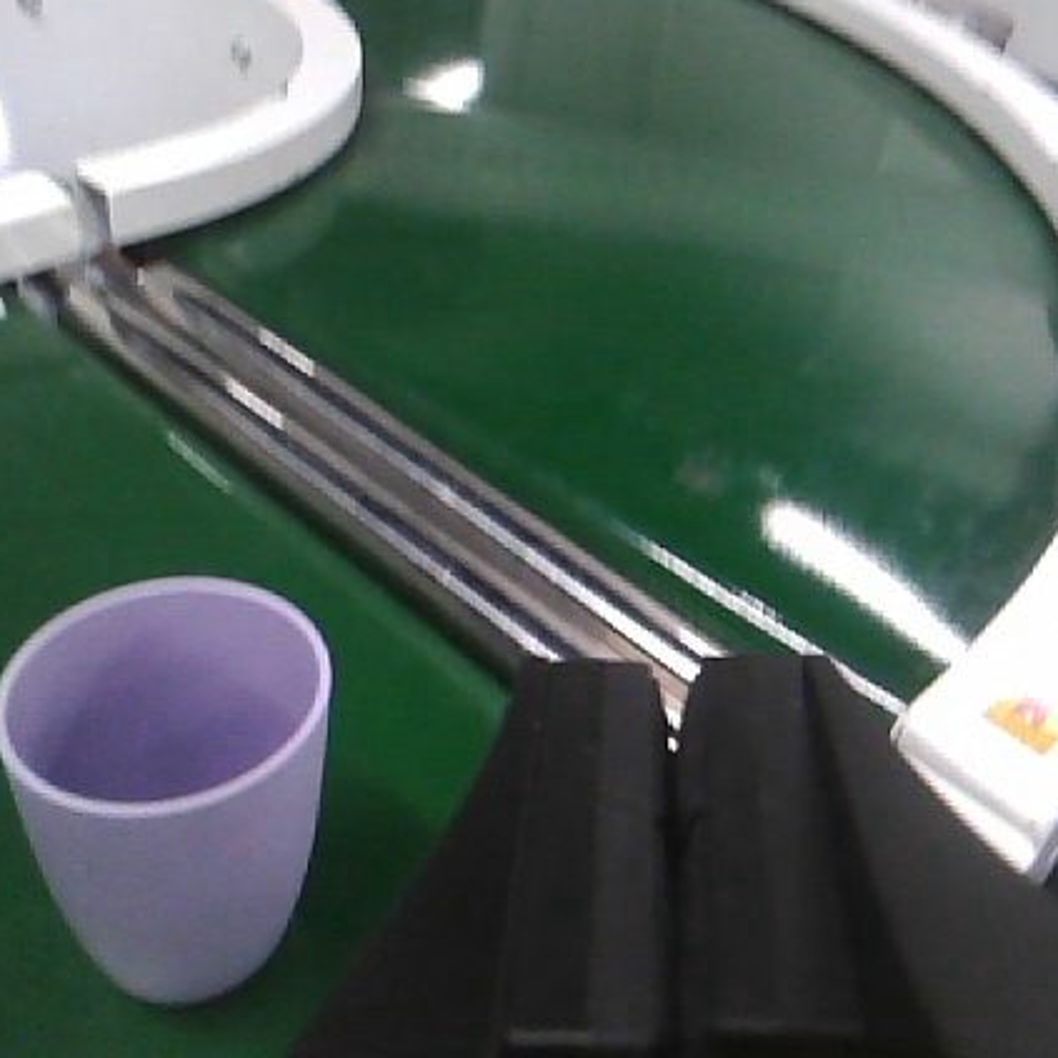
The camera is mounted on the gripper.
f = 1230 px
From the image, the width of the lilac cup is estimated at 7.2 centimetres.
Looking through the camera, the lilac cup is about 35.7 centimetres away.
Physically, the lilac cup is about 11.4 centimetres in length.
